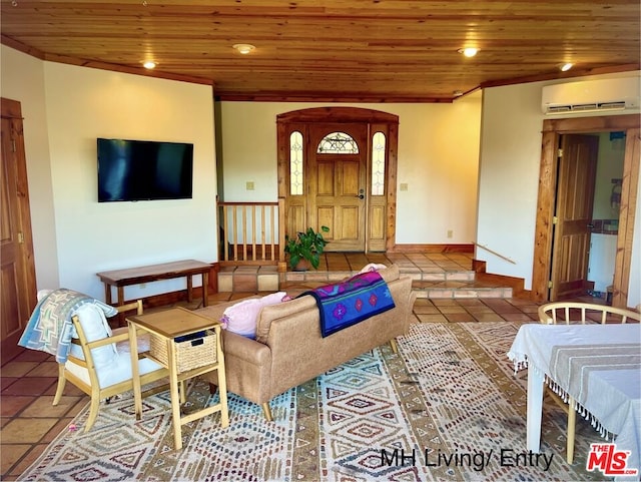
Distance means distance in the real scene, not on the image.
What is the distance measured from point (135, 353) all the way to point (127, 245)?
259cm

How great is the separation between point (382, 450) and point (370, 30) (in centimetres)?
303

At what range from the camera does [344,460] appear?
248 cm

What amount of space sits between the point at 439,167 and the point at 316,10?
467cm

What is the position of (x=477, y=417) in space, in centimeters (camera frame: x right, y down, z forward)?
(101, 114, 291)

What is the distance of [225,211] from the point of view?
6.25 m

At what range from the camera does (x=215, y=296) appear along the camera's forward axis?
581 cm

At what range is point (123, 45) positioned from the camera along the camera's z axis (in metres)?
4.06

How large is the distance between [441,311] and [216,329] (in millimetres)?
3244

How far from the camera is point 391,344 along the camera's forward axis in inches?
157

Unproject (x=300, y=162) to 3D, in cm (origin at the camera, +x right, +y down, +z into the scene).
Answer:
(-31, -126, 726)

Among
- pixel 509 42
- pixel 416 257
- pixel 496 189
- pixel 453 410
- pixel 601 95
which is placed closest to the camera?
pixel 453 410

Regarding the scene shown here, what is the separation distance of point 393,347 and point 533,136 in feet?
10.8

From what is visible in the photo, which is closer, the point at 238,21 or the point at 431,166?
the point at 238,21

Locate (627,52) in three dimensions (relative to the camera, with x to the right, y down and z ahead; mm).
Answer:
(2923, -1793, 4297)

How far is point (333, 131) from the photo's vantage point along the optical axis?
7230 millimetres

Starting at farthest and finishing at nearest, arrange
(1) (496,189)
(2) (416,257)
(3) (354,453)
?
(2) (416,257)
(1) (496,189)
(3) (354,453)

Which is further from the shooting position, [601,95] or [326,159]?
[326,159]

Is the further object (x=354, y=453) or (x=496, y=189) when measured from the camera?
(x=496, y=189)

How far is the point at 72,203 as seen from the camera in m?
4.58

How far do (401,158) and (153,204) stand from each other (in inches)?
156

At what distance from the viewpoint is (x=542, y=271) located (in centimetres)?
556

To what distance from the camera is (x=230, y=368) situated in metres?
2.87
